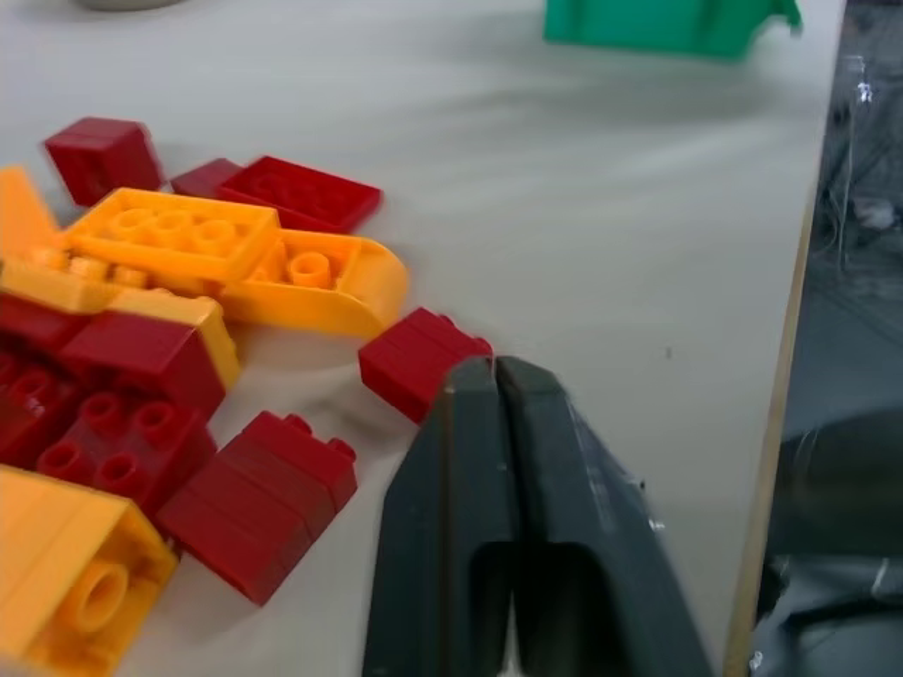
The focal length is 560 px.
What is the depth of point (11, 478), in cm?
12.0
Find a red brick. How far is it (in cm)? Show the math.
Position in the image: (411, 364)
Endpoints: (379, 397), (455, 325)
Apparent size = √((455 − 379)² + (397 − 325)²) = 105 px
Physical size ≈ 3.2 cm
Distance from the camera = focal length × physical size / apparent size = 560 × 3.2 / 105 = 17.1 cm
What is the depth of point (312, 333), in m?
0.19
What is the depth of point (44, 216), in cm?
18.1
